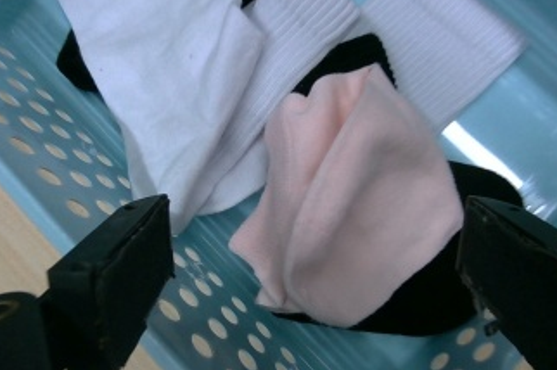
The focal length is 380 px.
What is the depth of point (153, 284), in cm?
8.4
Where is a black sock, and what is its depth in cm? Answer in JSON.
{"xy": [426, 296], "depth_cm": 15.9}
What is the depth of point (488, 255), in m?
0.082
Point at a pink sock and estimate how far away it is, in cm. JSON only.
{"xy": [350, 199], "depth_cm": 12.2}
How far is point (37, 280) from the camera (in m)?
0.195
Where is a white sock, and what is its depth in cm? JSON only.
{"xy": [177, 80], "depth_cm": 16.0}
